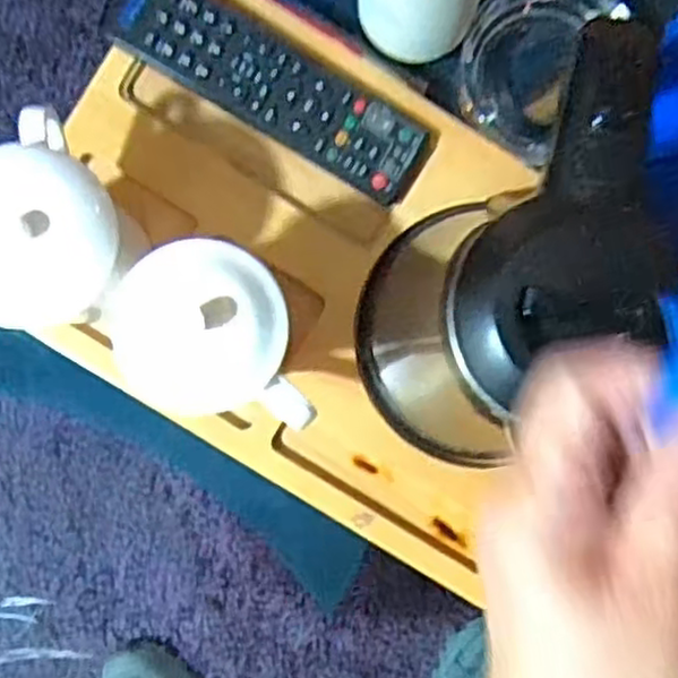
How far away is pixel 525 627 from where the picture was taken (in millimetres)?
190

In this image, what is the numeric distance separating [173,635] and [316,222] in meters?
0.62

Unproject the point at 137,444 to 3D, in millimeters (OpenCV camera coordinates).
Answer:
(-230, 120, 934)

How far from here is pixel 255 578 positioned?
92.2cm

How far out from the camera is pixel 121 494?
932 millimetres

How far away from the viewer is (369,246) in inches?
19.12

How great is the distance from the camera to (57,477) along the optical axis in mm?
936

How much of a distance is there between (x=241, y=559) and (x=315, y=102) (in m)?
0.60

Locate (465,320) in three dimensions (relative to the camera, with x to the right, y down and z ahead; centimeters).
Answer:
(4.6, -0.6, 29.3)

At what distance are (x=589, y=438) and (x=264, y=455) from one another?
0.31 meters

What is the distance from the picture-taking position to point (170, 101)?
1.626 feet

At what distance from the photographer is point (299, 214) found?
490mm

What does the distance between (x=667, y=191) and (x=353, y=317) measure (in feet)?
0.69

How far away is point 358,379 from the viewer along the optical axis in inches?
19.08

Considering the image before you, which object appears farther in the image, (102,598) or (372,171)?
(102,598)

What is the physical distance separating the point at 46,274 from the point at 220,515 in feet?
1.95

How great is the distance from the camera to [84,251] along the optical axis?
381 millimetres

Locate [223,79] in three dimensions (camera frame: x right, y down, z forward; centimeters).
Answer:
(-6.5, -14.5, 47.0)

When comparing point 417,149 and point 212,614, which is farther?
point 212,614

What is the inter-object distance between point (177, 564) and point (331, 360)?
537mm
